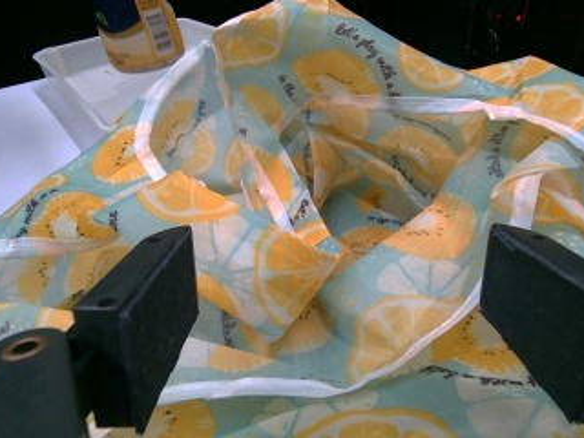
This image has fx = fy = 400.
Which is further into the scene, pixel (354, 143) or pixel (460, 48)? Pixel (460, 48)
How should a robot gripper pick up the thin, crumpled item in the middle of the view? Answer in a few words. Pinch a raised fold gently
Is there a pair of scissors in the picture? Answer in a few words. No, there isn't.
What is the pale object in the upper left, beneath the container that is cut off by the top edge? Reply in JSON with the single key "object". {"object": "white tray"}
